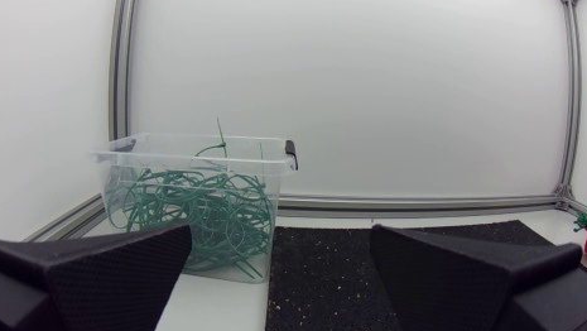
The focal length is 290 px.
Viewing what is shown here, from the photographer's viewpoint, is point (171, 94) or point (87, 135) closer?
point (87, 135)

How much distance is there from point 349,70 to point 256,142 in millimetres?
272

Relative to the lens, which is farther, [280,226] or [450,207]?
[450,207]

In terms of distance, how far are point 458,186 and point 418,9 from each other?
1.487 ft

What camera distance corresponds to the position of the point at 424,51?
58.2cm

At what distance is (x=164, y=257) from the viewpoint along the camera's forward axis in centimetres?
8.2

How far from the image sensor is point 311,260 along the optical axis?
0.413 metres

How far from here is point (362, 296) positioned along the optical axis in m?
0.329

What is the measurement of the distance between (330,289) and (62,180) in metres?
0.487

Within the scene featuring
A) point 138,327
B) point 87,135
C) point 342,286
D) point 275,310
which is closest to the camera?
point 138,327

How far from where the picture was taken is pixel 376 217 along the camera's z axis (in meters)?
0.609

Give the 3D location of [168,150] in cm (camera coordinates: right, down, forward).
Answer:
(-22.1, -2.5, 47.3)

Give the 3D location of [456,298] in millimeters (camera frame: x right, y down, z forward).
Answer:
(40, 33, 56)

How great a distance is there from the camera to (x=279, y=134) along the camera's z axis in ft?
2.024

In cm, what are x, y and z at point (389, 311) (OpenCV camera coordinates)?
(11.6, 17.4, 29.8)

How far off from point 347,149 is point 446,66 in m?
0.322

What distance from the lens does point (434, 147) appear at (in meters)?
0.636

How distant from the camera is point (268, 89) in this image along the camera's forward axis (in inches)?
23.37

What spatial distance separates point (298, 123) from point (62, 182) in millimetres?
497

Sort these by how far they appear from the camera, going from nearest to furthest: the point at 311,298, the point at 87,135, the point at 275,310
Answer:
the point at 275,310, the point at 311,298, the point at 87,135

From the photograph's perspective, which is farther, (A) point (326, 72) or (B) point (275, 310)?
(A) point (326, 72)

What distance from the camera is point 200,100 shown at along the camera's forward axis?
23.37 inches

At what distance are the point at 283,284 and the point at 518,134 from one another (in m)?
0.759
